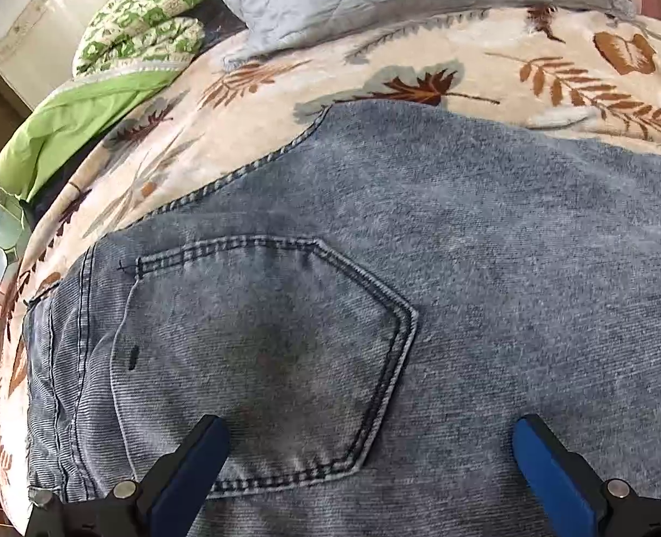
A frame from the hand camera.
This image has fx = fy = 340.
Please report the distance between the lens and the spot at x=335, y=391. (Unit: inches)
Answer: The camera is 4.4 in from the spot at x=335, y=391.
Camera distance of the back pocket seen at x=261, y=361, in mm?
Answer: The back pocket seen at x=261, y=361 sits about 120 mm away.
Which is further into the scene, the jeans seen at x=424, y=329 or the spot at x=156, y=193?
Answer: I think the spot at x=156, y=193.
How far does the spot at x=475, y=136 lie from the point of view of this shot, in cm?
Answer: The depth is 13.7 cm.
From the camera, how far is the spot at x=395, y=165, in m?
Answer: The depth is 0.157 m.
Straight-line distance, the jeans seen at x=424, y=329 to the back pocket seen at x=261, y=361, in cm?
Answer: Roughly 6.2 cm in a straight line.
